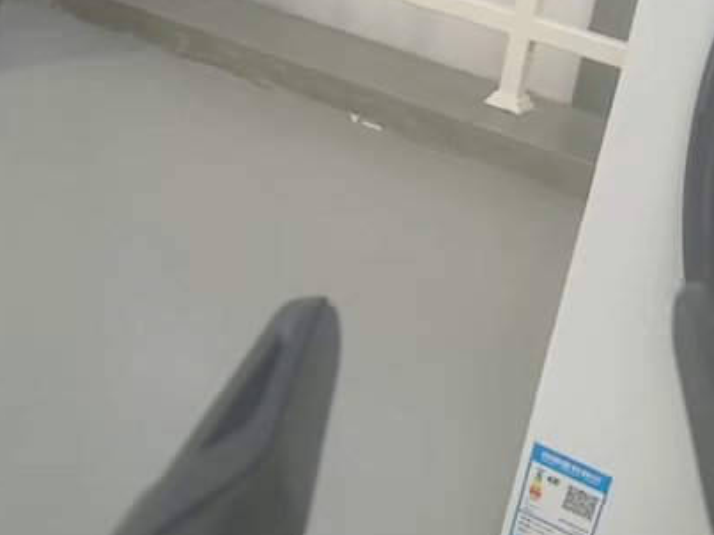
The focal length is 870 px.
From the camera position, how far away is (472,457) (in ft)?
2.739

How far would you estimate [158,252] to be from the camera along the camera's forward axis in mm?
1086

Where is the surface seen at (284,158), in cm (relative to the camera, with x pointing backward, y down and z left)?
(-128.9, -15.7, 10.2)

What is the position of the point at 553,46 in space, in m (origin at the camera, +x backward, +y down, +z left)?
(-1.348, -0.354, -0.315)

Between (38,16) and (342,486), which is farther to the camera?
(38,16)

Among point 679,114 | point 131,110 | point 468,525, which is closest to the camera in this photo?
point 679,114

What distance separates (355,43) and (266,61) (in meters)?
0.161

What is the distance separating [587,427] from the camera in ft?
2.088

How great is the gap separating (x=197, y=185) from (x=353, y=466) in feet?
1.741

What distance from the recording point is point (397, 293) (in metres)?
1.040

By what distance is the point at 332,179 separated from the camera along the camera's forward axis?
4.112 ft

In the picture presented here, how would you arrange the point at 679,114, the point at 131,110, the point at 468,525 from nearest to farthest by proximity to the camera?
the point at 679,114 < the point at 468,525 < the point at 131,110

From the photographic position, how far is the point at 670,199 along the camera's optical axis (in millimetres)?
525

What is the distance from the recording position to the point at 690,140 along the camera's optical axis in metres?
0.486

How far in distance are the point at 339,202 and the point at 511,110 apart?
14.86 inches

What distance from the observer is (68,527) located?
29.65 inches

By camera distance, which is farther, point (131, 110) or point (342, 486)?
point (131, 110)

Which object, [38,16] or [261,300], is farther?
[38,16]

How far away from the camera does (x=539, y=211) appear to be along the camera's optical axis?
1223 millimetres

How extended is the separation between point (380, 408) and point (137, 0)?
1075 millimetres

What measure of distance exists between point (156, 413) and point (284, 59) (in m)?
0.792

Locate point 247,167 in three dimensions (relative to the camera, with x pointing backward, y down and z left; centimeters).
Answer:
(-126.6, -14.1, 15.0)

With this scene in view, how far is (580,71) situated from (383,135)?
362 mm
